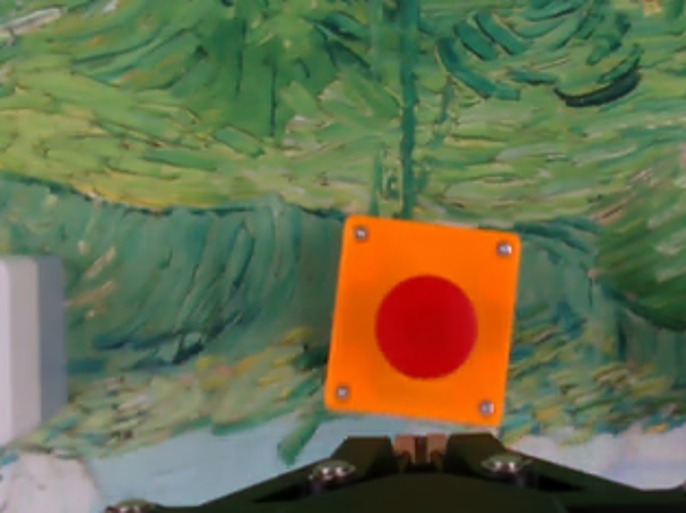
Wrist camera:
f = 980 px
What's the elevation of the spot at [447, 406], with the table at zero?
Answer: 0.06 m
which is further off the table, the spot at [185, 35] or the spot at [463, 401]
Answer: The spot at [463, 401]
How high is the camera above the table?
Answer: 0.46 m
